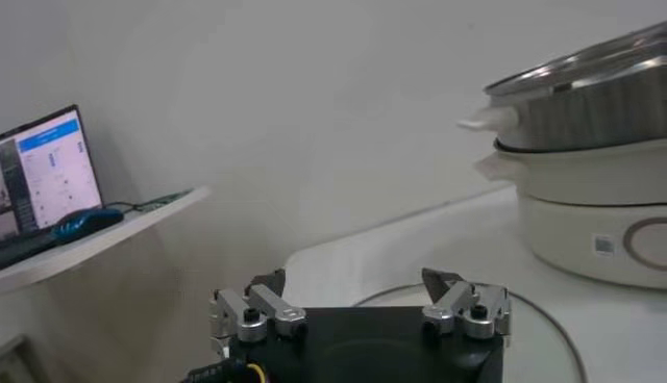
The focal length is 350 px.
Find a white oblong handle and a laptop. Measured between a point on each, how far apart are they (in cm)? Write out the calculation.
White oblong handle: at (496, 119), depth ~ 36.2 cm
Laptop: at (49, 187), depth ~ 74.5 cm
Gap in the image plane ~ 79.7 cm
Depth gap = 74.5 - 36.2 = 38.3 cm
Straight-line distance = sqrt(gap in the image plane**2 + depth gap**2) = sqrt(79.7**2 + 38.3**2) = 88.4 cm
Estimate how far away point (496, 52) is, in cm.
64.4
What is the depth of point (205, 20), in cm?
69.4
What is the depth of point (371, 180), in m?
0.73
